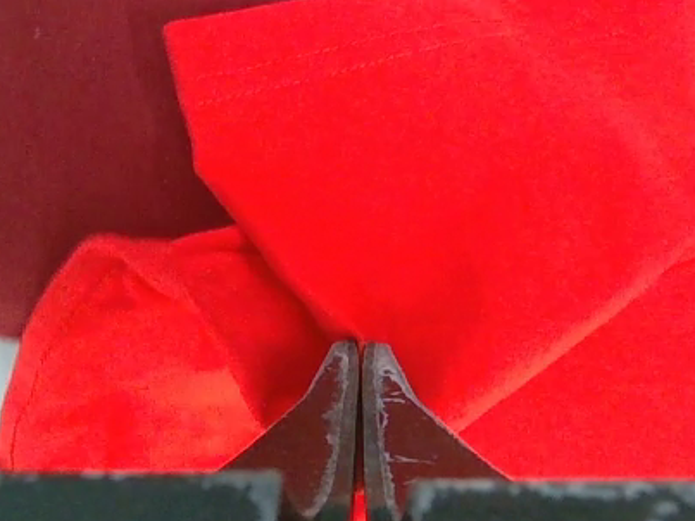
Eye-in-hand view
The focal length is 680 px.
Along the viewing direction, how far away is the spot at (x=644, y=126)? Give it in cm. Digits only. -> 19.4
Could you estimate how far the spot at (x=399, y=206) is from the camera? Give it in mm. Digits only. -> 171
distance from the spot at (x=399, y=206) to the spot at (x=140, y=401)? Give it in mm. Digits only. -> 90
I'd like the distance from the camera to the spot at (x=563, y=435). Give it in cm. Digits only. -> 22.3
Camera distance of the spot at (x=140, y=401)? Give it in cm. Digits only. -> 18.8
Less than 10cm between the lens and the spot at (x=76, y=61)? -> No.
